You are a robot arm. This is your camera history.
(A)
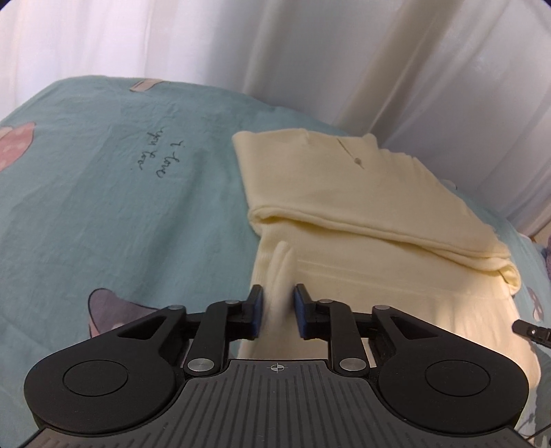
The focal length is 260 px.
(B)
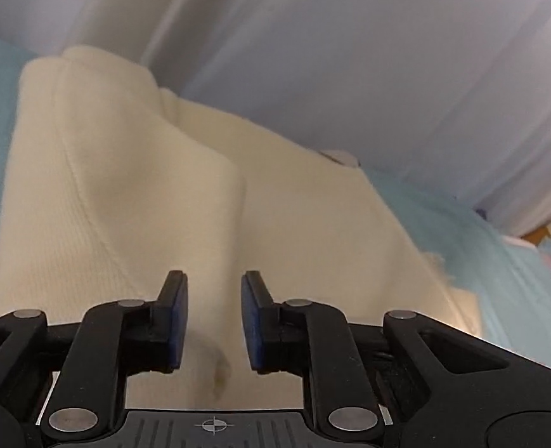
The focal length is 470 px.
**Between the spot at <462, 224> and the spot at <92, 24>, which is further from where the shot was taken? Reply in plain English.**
Comparing the spot at <92, 24> with the spot at <462, 224>, the object at greater depth is the spot at <462, 224>.

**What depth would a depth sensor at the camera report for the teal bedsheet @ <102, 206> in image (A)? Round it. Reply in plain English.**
Measured from the camera, the teal bedsheet @ <102, 206> in image (A) is 19 cm away.

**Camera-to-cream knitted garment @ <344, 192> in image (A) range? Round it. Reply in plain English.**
From the look of it, the cream knitted garment @ <344, 192> in image (A) is 26 cm from the camera.

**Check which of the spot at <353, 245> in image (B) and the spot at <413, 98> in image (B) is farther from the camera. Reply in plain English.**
As for the spot at <353, 245> in image (B) and the spot at <413, 98> in image (B), the farther away is the spot at <413, 98> in image (B).

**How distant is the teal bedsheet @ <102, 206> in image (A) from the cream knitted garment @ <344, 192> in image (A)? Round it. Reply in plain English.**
distance from the cream knitted garment @ <344, 192> in image (A) to the teal bedsheet @ <102, 206> in image (A) is roughly 24 cm

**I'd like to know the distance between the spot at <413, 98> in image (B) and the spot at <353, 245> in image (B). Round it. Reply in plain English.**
The spot at <413, 98> in image (B) and the spot at <353, 245> in image (B) are 29 cm apart.

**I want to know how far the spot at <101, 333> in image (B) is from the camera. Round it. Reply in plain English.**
The distance from the camera to the spot at <101, 333> in image (B) is 8 cm.

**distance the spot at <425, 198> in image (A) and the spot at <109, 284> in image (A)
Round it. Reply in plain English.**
A string stretched from the spot at <425, 198> in image (A) to the spot at <109, 284> in image (A) would measure 40 cm.

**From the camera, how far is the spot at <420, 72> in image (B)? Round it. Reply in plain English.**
The spot at <420, 72> in image (B) lies at roughly 52 cm from the camera.

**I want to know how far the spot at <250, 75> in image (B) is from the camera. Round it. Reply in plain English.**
From the look of it, the spot at <250, 75> in image (B) is 46 cm from the camera.

